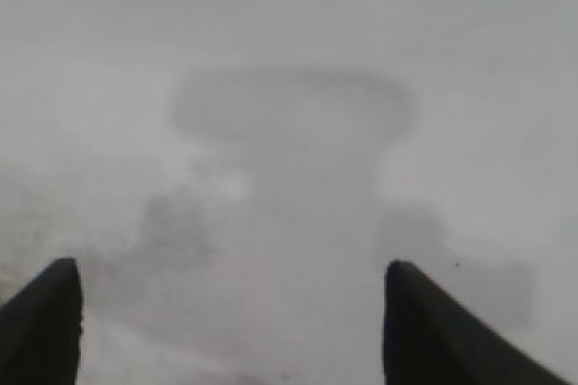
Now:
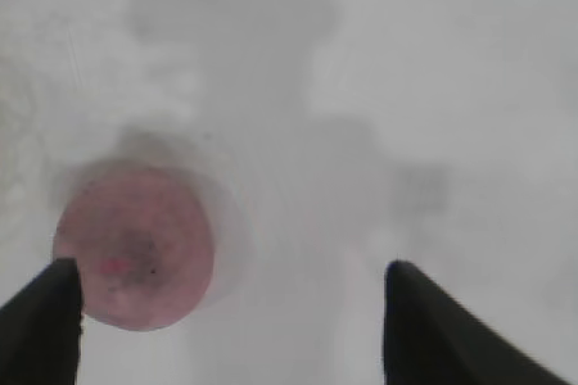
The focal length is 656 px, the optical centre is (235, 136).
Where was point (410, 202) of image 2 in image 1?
out of view
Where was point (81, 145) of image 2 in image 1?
out of view
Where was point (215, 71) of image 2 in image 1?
[285, 296]
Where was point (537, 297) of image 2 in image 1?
out of view
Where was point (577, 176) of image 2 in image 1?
out of view
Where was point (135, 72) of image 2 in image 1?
[193, 299]
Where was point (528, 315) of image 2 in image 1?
out of view
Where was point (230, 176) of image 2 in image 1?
out of view
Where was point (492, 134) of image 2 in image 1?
out of view
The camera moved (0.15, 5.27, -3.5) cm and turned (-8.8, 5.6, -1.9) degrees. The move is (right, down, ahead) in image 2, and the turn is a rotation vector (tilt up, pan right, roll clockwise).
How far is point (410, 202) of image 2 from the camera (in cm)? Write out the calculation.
Same point in image 1: out of view, so can't triangulate
Estimated depth ≈ 29.9 cm
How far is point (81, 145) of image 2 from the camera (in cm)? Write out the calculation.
Same point in image 1: out of view, so can't triangulate
Estimated depth ≈ 30.3 cm
